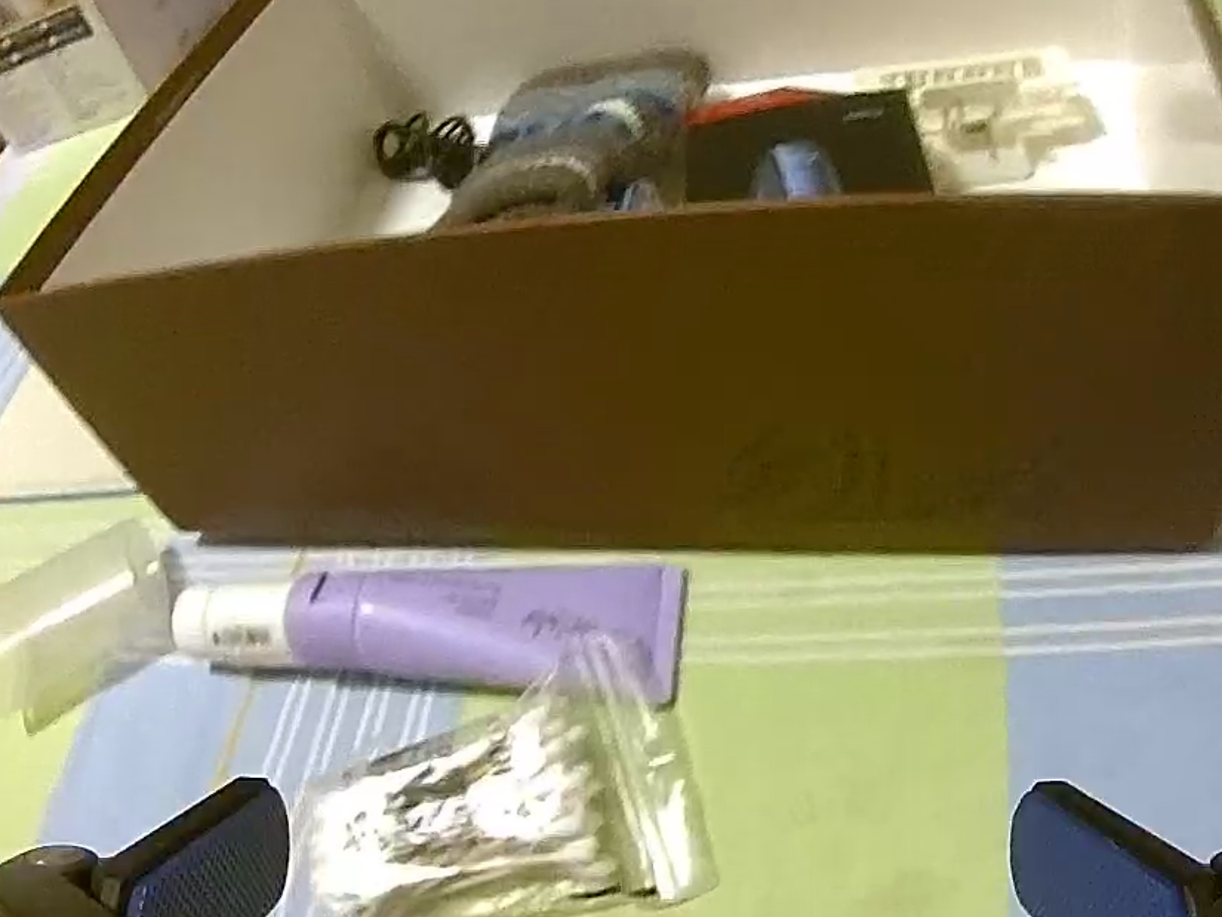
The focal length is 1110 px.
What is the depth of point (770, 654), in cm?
29.2
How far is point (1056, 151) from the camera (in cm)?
37.9
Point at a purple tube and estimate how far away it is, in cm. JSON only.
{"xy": [418, 625], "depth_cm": 30.1}
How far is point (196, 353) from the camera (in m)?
0.285
